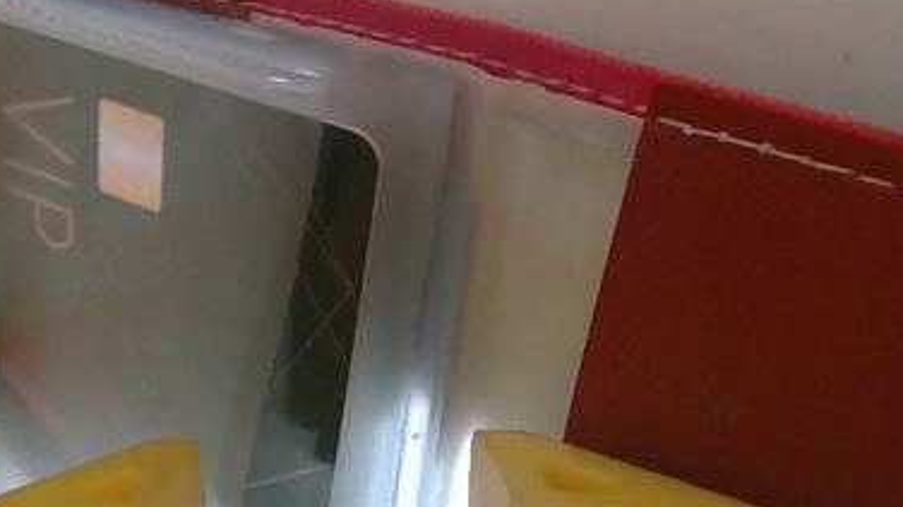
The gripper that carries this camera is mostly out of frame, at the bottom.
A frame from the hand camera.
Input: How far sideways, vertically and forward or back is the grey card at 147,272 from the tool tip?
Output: left: 2.0 centimetres, up: 1.3 centimetres and forward: 1.8 centimetres
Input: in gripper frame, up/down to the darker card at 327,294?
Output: up: 1.8 centimetres
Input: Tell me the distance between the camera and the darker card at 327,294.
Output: 9.2 centimetres
